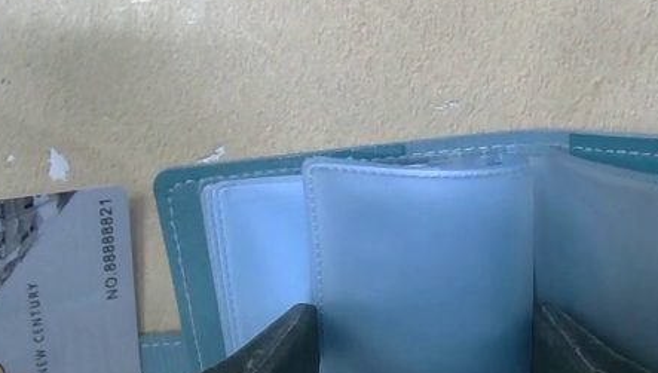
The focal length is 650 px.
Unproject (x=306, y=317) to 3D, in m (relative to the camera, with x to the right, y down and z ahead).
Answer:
(-0.004, 0.027, 0.135)

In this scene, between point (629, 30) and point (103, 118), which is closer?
point (629, 30)

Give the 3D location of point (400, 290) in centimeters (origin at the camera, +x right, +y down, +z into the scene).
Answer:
(1.5, 2.2, 13.5)

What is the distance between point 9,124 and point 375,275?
0.300ft

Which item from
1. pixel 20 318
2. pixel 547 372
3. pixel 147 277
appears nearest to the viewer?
pixel 547 372

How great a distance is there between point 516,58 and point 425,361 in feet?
0.228

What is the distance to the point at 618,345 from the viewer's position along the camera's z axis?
12.4 cm

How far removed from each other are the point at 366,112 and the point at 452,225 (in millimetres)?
35

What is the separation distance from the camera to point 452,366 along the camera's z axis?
0.134 metres

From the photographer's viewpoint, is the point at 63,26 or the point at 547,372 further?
the point at 63,26

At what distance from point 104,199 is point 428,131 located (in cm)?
7.2

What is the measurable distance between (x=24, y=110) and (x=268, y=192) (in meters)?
0.059

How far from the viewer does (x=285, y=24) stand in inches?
5.83

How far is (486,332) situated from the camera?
0.132 meters

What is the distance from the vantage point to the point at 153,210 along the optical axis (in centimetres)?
16.0

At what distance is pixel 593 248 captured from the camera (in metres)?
0.128

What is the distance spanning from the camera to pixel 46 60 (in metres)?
0.158

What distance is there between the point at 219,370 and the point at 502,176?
0.218 ft

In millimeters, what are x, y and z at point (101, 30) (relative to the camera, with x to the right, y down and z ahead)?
(-49, -34, 155)

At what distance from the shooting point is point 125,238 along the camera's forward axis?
0.149 m

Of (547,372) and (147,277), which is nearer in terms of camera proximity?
(547,372)

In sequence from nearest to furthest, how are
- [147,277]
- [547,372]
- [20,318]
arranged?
[547,372] < [20,318] < [147,277]

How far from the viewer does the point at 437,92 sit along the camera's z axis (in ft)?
0.477
